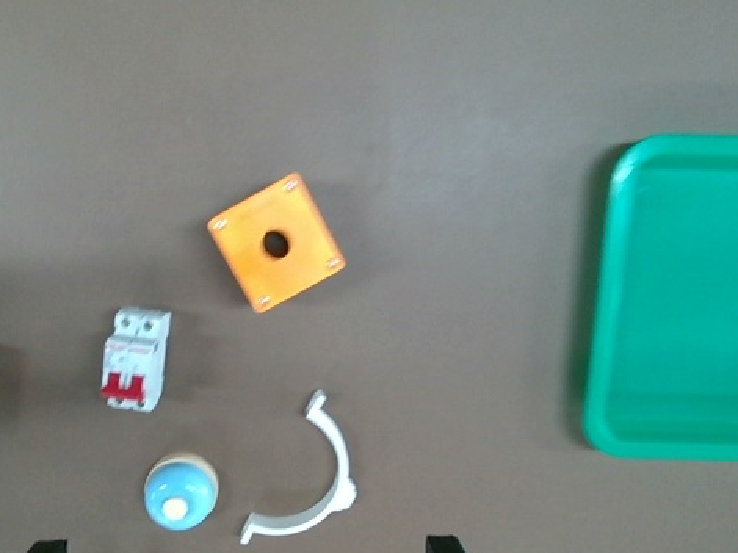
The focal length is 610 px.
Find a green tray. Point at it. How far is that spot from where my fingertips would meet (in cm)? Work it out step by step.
Where the fingertips would meet: pixel (247, 549), depth ~ 16.4 cm
Green tray: pixel (685, 384), depth ~ 52.9 cm
Forward = object depth - fingertip depth = 52.9 - 16.4 = 36.5 cm
Right of the fingertips ~ 36.1 cm
Down from the fingertips ~ -1.0 cm
Straight-line distance = sqrt(forward**2 + right**2 + down**2) = sqrt(36.5**2 + 36.1**2 + (-1.0)**2) = 51.3 cm
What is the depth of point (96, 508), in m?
0.55
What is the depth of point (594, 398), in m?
0.50
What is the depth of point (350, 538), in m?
0.56
